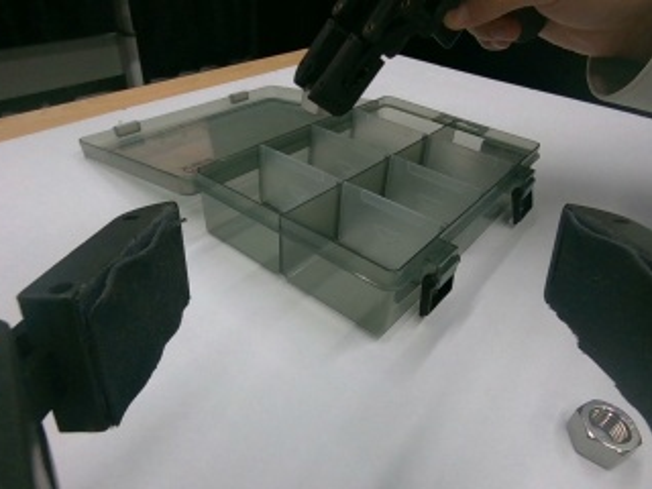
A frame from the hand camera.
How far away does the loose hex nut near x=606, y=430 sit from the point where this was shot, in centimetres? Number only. 16.6
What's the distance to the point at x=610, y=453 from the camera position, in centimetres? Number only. 16.1
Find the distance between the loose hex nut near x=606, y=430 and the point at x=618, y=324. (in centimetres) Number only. 12.4
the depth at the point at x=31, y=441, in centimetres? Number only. 4.9
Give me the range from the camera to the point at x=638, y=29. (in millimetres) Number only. 234
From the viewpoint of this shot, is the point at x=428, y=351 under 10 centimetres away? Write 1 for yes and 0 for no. 0
